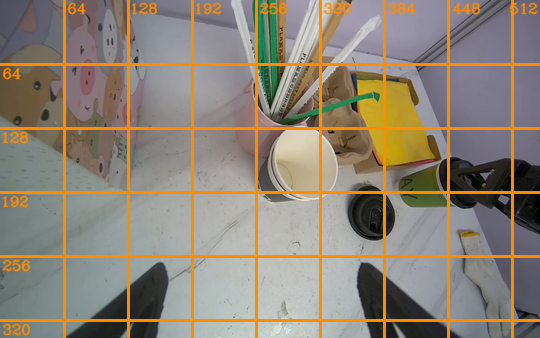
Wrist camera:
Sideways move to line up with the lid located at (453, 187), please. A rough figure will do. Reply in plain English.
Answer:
Around 13 inches to the right.
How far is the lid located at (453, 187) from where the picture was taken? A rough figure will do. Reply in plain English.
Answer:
The camera is 13 inches from the lid located at (453, 187).
